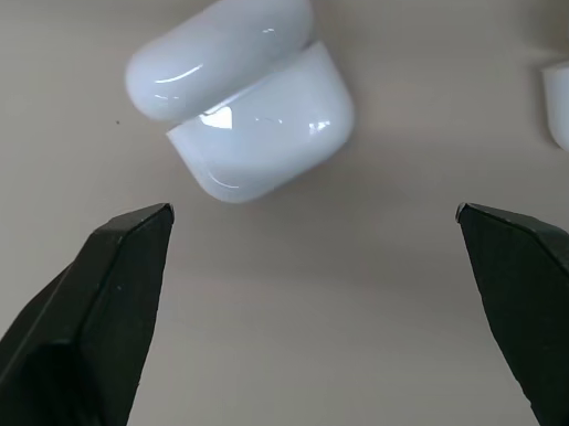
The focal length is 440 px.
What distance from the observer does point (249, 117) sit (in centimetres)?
11.8

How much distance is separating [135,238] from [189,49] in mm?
52

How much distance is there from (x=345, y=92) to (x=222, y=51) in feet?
0.128

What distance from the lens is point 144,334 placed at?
3.16 inches

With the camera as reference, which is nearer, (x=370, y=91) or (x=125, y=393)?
(x=125, y=393)

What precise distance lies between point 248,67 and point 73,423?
0.084m

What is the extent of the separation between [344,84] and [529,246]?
71 millimetres

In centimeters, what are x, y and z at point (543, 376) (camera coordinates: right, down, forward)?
(4.3, 2.8, 7.4)

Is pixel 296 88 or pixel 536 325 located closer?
pixel 536 325

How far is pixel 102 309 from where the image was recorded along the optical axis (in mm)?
63

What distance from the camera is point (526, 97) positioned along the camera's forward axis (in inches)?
5.22

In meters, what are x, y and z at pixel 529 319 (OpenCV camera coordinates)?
(0.043, 0.019, 0.077)

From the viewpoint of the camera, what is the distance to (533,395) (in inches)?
3.01

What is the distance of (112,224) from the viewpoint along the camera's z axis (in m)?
0.081

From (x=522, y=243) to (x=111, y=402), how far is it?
2.96 inches

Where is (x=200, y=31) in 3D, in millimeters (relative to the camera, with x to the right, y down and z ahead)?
(-20, -44, 104)

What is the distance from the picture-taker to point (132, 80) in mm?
107

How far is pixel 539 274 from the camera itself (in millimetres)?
75

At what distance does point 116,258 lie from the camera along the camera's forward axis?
0.228 feet

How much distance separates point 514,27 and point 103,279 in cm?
13.1

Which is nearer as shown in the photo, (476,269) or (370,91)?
(476,269)
